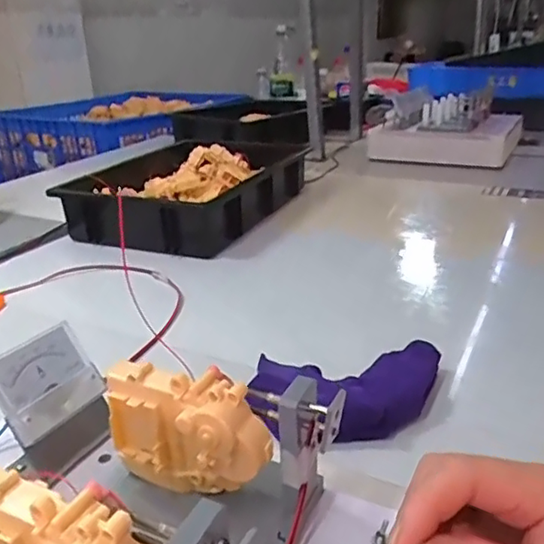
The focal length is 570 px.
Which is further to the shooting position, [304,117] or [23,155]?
[23,155]

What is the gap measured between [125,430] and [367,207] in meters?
1.260

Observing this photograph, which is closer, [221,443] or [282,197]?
[221,443]

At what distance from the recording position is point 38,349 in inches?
14.47

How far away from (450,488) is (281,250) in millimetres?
664

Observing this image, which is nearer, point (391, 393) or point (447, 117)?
point (391, 393)

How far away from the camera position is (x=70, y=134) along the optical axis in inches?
71.24

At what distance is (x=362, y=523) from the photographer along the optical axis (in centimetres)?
31.9

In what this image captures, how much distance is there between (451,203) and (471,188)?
0.309ft

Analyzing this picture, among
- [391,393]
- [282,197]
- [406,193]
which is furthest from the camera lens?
[406,193]

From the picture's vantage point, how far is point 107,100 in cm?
249.7

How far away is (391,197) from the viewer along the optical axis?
57.80 inches

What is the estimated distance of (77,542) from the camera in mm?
216

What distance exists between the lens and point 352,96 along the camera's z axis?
1842 mm

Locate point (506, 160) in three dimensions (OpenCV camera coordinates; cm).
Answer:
(64.0, -30.4, 155.4)

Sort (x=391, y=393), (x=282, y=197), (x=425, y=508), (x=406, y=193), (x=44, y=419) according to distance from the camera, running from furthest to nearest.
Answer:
(x=406, y=193) → (x=282, y=197) → (x=391, y=393) → (x=44, y=419) → (x=425, y=508)

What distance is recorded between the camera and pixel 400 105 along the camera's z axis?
157.8 cm

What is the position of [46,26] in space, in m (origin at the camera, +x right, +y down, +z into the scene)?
(-1.020, -1.108, 2.576)

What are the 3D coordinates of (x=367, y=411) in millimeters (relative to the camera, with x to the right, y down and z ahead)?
(81, 118, 482)

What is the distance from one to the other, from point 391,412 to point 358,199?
1080mm

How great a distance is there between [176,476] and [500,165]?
138.0 cm

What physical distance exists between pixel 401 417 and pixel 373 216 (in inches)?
43.11

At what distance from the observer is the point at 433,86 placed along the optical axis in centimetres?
238.5
